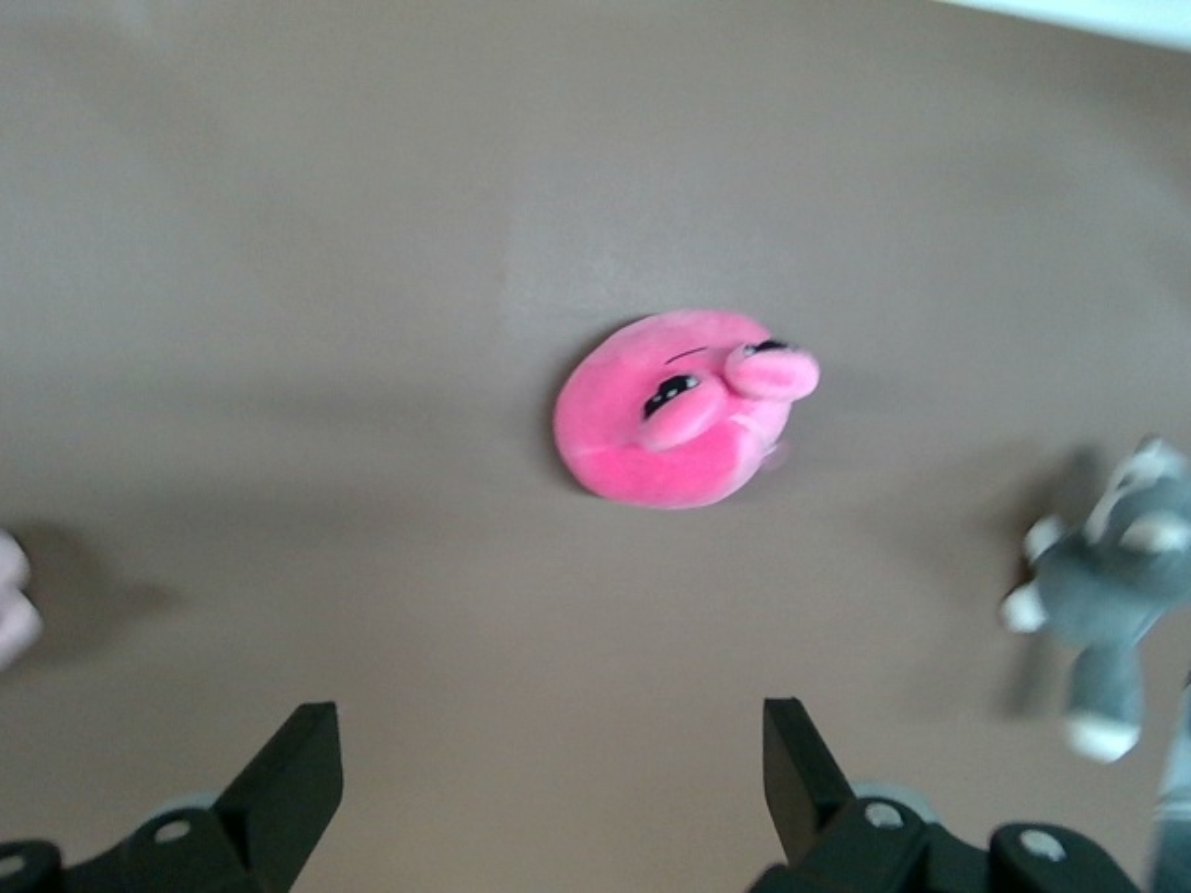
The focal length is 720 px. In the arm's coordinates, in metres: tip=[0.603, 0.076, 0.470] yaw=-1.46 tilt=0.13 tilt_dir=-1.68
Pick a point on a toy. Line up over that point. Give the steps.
Toy: pixel (672, 413)
Spot straight below the gripper: (515, 441)
Offset right in the picture ≈ 0.097 m
Offset up in the picture ≈ 0.040 m
Picture right, in the arm's axes = (cos(yaw), sin(yaw)) = (cos(-1.46), sin(-1.46)) = (0.111, -0.994)
Picture up, in the arm's axes = (-sin(yaw), cos(yaw)) = (0.994, 0.111)
Move = offset right * picture right + offset up * picture up = 0.097 * (0.111, -0.994) + 0.040 * (0.994, 0.111) = (0.051, -0.092) m
Target = tip + move = (0.603, 0.076) + (0.051, -0.092) = (0.654, -0.016) m
Length of the move = sqrt(0.051^2 + (-0.092)^2) = 0.105 m
Lined up before moving (within 0.02 m)? 0.105 >= 0.02, so no
